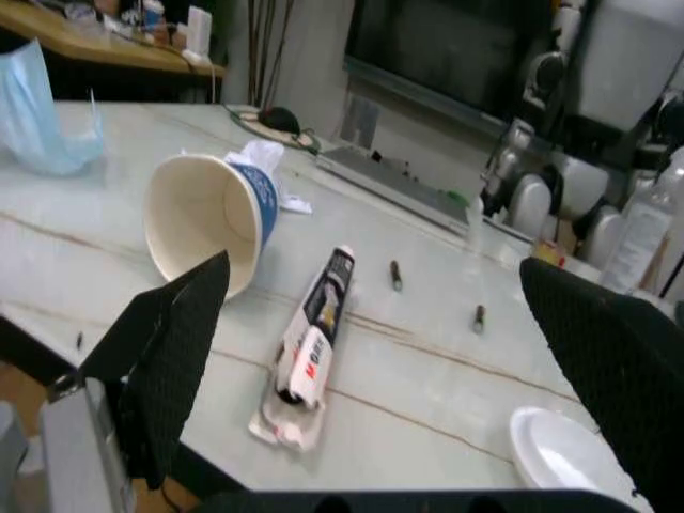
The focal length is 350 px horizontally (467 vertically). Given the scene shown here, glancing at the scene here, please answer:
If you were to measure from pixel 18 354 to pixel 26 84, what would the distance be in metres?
0.195

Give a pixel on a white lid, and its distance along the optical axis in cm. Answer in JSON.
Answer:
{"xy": [558, 447], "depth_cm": 26.8}

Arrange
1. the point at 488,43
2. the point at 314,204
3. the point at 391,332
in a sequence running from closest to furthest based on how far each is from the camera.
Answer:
the point at 391,332, the point at 314,204, the point at 488,43

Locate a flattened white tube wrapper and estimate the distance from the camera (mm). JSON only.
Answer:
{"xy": [307, 351], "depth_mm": 227}

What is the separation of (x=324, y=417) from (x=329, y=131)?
8.342 ft

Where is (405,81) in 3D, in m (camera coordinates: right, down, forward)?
(0.430, -0.886, 2.292)

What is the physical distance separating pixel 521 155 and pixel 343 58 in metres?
1.714

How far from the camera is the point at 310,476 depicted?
0.194 metres

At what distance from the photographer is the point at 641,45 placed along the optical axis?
31.35 inches

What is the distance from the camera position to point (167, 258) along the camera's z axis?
0.274 m

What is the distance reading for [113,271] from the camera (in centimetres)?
26.7

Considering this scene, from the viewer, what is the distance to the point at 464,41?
2.151 m

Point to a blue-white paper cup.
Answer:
[211, 221]

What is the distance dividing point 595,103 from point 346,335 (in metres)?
0.897

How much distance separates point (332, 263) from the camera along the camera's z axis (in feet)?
1.058

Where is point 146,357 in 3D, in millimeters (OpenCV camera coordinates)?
(-42, 16, 74)

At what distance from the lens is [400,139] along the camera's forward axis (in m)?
2.518

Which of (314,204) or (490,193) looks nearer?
(314,204)

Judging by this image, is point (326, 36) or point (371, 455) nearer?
point (371, 455)

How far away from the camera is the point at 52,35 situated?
994 millimetres
